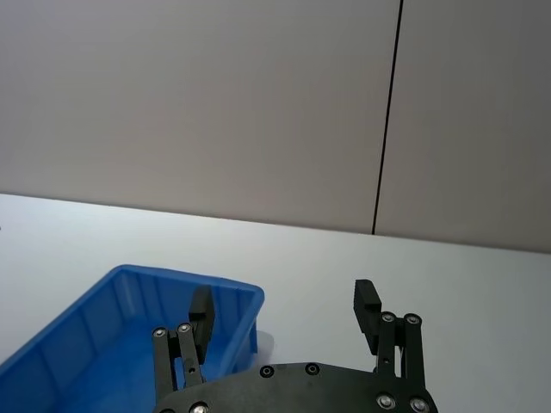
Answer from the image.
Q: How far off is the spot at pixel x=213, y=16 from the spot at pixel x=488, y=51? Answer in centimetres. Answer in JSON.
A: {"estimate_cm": 37.6}
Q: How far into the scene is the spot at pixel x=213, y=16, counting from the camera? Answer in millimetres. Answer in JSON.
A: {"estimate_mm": 497}
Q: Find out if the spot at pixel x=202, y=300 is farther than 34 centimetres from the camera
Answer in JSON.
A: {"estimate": false}
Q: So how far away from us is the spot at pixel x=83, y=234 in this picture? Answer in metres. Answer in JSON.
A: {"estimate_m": 0.586}
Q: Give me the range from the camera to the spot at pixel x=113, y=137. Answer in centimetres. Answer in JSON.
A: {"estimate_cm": 61.9}
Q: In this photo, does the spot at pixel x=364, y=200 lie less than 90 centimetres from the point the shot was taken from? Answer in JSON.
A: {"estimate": true}
